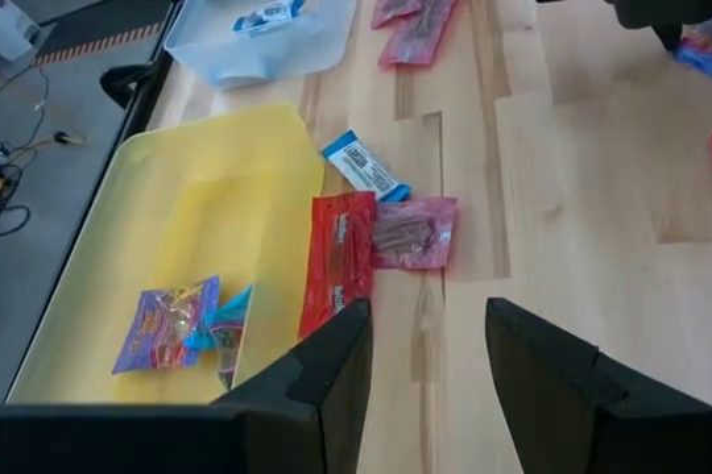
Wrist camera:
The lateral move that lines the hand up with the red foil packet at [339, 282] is 4.8 centimetres to the left.
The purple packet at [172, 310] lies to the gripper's left.
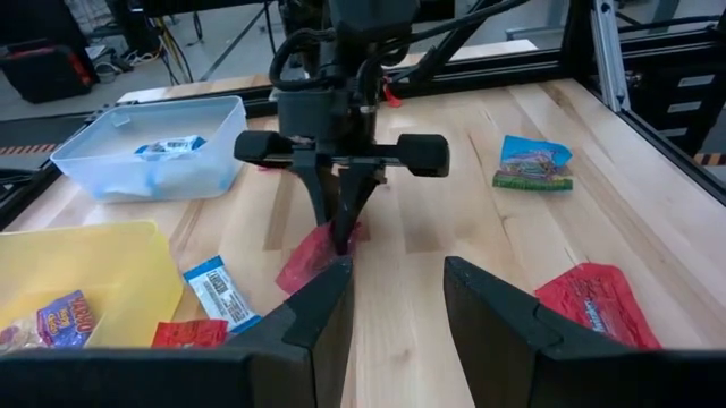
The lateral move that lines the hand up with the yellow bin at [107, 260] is 23.0 centimetres to the left.
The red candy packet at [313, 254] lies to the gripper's left.
